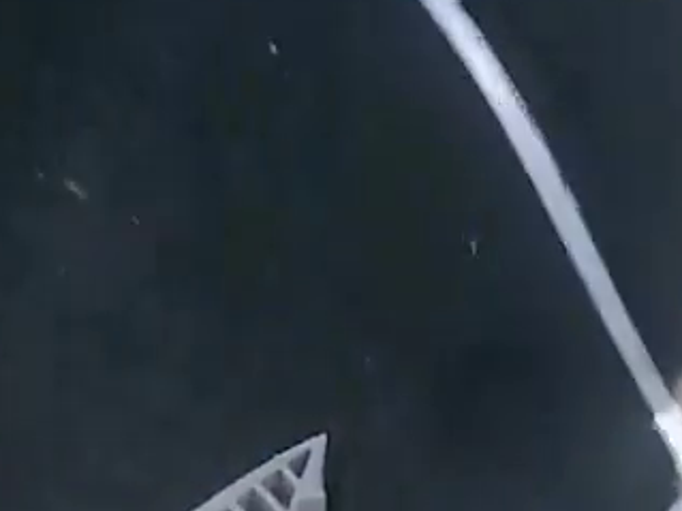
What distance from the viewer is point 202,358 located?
0.149 metres

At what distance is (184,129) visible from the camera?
0.146 meters

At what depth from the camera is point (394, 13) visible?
0.468 ft

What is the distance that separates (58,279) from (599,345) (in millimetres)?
81

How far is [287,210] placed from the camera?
5.75 inches

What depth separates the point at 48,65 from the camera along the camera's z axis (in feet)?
0.485

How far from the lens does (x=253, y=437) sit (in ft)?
0.488

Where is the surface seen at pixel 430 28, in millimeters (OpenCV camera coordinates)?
(13, -32, 142)

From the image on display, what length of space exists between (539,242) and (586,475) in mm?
37

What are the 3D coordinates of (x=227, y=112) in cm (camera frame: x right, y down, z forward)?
(-1.6, -2.1, 14.6)

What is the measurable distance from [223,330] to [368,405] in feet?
0.081

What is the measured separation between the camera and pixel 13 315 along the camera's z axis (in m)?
0.150

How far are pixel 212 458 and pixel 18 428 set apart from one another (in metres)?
0.029

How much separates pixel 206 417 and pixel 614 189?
70 mm

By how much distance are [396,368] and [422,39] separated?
4.8 cm

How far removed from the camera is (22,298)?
15.0cm

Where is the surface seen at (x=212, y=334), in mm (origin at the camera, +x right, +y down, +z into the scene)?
(-19, 12, 148)

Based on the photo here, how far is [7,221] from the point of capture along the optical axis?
0.491ft
